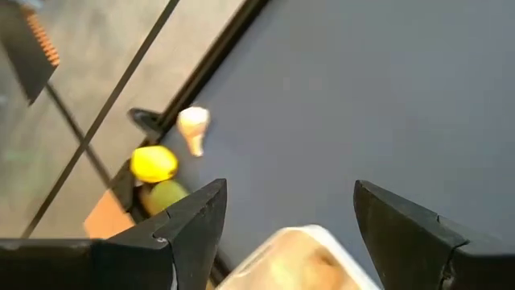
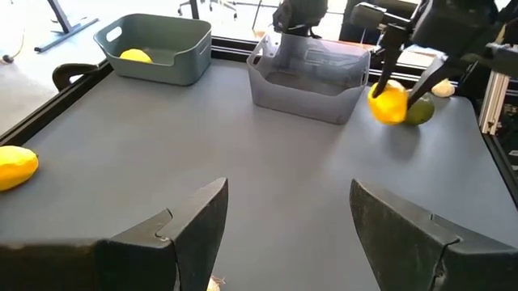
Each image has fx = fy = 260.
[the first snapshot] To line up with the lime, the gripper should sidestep left.
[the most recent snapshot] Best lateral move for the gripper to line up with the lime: right.
